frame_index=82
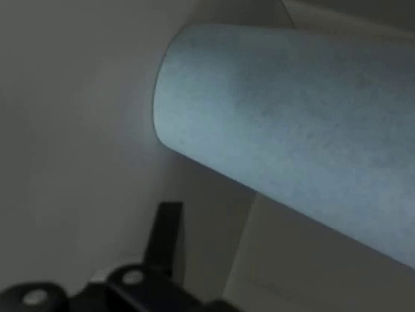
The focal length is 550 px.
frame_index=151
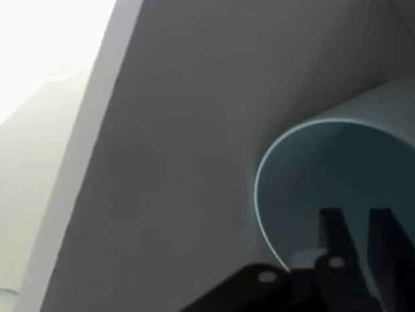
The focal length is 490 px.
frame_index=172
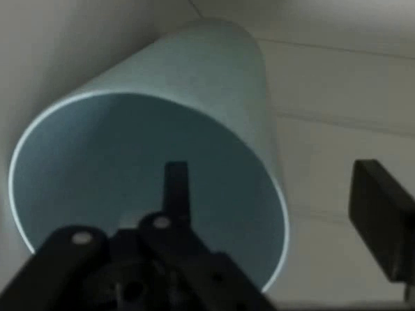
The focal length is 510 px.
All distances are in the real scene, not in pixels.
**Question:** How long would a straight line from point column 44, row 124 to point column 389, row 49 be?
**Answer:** ~0.23 m

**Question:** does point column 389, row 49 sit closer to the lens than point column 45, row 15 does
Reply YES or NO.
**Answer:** NO

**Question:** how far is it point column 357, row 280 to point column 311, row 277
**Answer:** ~0.03 m

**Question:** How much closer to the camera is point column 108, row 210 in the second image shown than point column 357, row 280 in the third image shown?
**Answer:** 0.19 m

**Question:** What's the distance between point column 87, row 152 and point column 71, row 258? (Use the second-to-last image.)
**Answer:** ~0.03 m

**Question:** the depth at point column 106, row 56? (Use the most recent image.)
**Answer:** ~0.21 m

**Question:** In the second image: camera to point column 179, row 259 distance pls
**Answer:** ~0.19 m

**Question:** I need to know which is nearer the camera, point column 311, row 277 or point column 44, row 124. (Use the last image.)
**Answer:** point column 44, row 124

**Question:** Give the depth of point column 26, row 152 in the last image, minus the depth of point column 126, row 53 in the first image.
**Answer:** -0.03 m

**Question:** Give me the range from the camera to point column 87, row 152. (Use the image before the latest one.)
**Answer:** ~0.14 m

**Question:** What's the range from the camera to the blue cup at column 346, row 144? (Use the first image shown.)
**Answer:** ~0.18 m

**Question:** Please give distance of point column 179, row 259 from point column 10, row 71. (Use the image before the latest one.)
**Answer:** ~0.26 m

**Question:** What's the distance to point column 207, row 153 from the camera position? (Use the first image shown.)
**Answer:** ~0.22 m

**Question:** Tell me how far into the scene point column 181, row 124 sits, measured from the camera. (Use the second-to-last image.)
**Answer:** ~0.17 m

